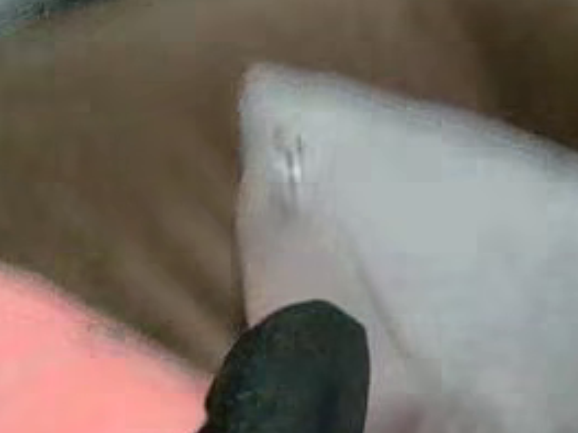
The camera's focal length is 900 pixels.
- Tell me the distance between the point at column 117, row 247 and the point at column 89, row 234. Answer in centimeters.
- Roughly 1.4 centimeters
- i need the depth for the point at column 128, row 295
Answer in centimeters.
- Roughly 41.4 centimeters
- Say how far the point at column 148, row 71 is from the point at column 3, row 115. Answer in centimeters.
- Roughly 7.4 centimeters
- What's the depth to the point at column 216, row 198 (centimeters)?
- Roughly 45.4 centimeters
